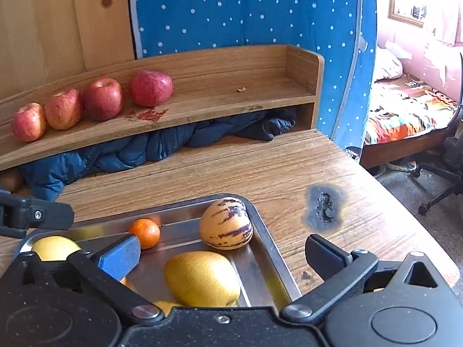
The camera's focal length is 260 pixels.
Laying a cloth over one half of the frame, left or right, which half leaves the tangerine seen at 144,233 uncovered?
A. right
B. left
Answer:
A.
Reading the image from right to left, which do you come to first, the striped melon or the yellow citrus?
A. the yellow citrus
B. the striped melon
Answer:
B.
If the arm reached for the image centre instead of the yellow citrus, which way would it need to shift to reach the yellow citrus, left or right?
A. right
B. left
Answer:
B.
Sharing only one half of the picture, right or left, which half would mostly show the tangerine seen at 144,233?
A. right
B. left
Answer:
B.
